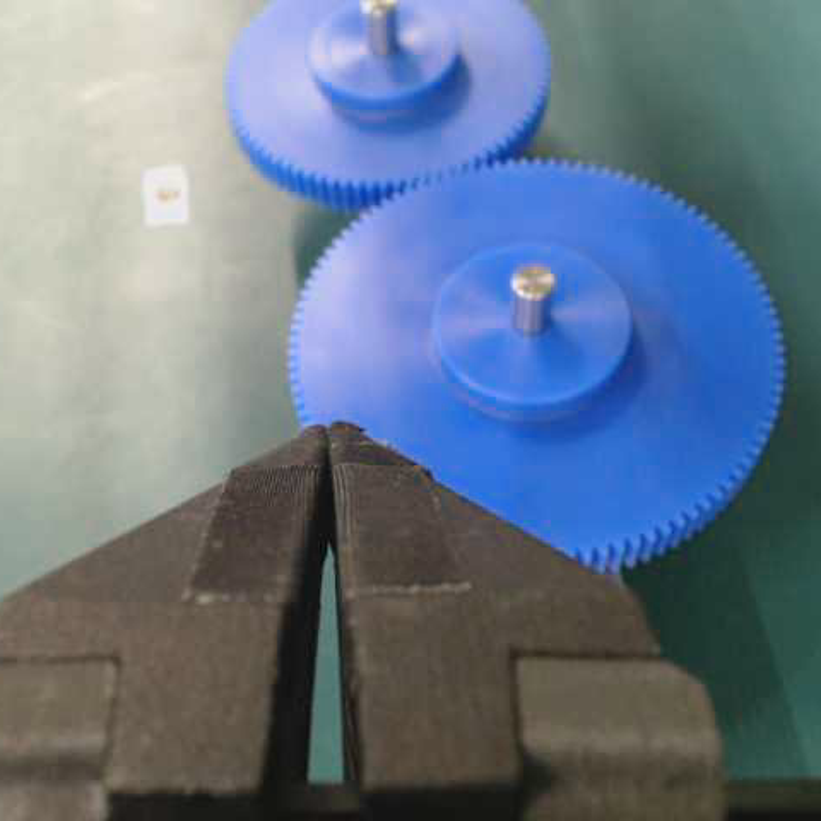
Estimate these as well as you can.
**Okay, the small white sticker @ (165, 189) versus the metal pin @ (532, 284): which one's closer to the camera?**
metal pin

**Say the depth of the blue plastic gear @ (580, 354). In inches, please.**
12.9

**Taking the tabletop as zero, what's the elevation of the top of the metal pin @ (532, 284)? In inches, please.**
3.2

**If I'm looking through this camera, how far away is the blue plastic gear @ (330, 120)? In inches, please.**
15.9

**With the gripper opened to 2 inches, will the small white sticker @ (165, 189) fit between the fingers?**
Yes.

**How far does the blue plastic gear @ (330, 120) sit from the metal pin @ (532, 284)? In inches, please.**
4.9

